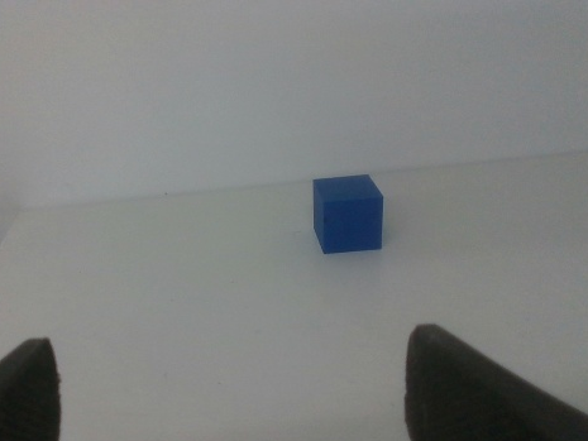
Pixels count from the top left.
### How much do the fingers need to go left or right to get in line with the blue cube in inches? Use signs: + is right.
4.1

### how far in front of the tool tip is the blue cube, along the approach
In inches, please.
13.6

